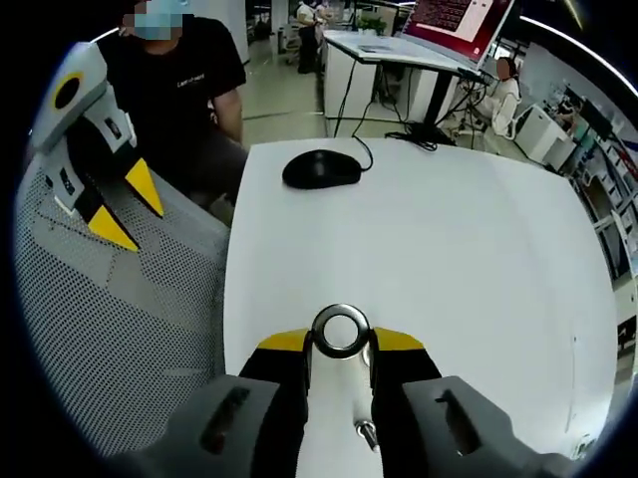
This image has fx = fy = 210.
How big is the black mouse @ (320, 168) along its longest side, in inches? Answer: 4.3
